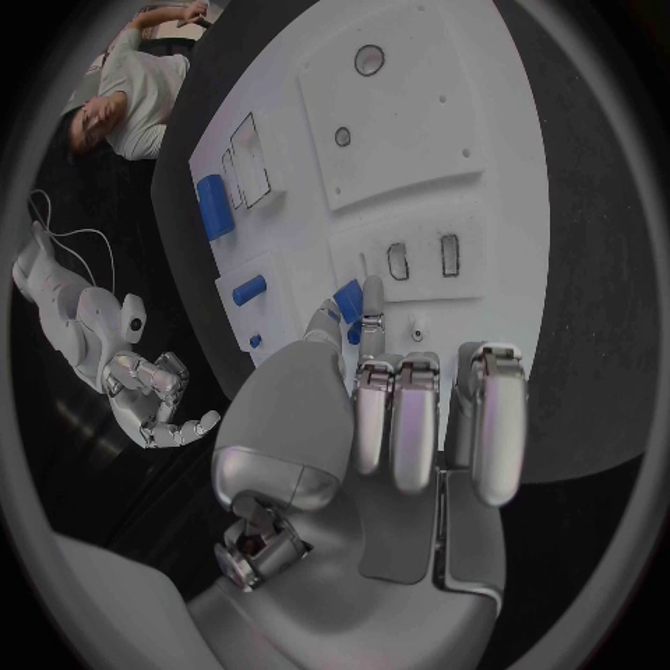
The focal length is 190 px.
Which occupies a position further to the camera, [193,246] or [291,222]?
[193,246]

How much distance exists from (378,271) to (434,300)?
4.7 centimetres

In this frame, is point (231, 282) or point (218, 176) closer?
point (218, 176)

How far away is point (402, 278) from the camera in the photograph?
0.438ft

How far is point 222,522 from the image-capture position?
41.5 cm

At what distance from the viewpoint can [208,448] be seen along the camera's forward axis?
0.641 metres

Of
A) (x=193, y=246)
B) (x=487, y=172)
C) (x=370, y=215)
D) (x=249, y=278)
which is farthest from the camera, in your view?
(x=193, y=246)

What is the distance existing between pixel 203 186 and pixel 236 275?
0.098m

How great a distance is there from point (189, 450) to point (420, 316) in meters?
0.994

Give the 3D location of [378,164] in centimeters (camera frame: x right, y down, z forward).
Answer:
(2.7, -9.2, 10.6)

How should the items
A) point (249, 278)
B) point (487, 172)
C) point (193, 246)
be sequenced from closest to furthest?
point (487, 172) < point (249, 278) < point (193, 246)

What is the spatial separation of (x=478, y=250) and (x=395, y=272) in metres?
0.060

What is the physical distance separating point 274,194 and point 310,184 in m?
0.035

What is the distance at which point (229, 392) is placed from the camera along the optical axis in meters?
0.454

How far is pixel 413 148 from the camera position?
92 millimetres

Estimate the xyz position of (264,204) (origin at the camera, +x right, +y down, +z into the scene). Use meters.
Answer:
(-0.073, -0.102, 0.160)

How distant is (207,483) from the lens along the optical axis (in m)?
0.519

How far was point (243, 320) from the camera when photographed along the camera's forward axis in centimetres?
24.0

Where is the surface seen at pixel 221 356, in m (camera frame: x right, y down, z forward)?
(-0.266, 0.040, 0.380)

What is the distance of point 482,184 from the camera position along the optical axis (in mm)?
87

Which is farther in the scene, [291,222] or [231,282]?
[231,282]

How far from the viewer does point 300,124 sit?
4.71 inches

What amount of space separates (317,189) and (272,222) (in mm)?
60
